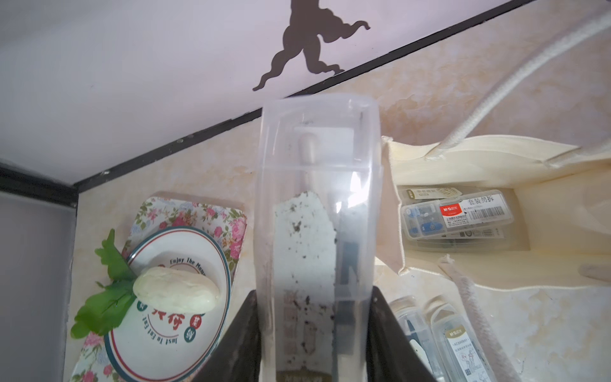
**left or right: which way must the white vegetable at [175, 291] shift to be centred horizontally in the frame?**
right

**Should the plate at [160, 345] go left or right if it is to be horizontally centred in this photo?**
right

